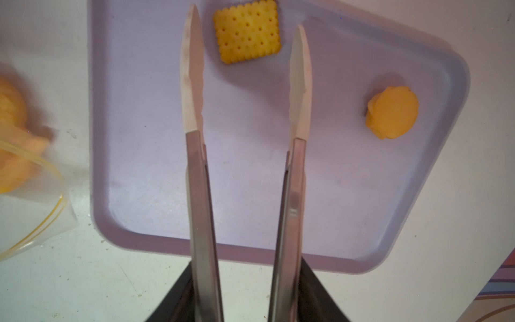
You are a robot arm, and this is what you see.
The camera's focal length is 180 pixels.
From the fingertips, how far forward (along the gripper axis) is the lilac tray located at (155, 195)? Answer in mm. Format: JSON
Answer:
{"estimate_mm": 77}
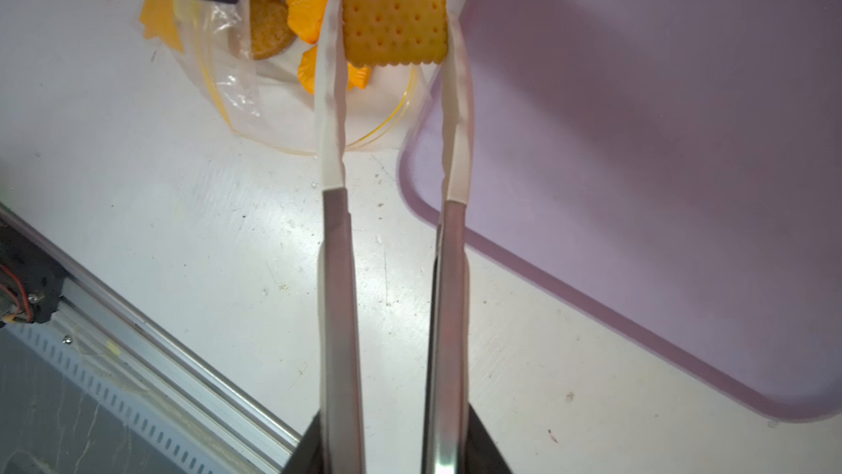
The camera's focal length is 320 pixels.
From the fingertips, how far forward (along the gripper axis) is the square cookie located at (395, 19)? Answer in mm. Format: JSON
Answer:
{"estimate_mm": 95}
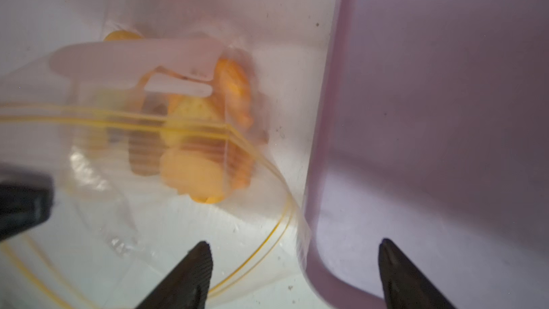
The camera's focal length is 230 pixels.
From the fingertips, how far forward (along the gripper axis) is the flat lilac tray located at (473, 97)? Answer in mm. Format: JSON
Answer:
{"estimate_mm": 48}
